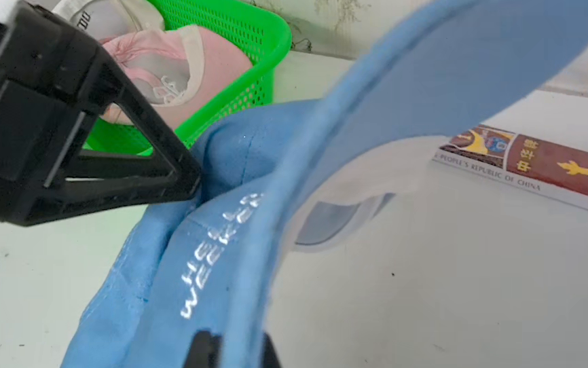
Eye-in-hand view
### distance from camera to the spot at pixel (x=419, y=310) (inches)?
15.6

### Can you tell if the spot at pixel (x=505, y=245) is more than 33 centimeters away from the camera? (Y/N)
Y

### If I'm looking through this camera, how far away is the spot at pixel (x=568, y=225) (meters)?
0.427

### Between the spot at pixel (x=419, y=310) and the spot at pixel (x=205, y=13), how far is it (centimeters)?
41.7

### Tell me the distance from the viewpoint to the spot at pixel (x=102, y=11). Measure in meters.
0.623

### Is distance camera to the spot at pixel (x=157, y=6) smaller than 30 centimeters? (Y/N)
N

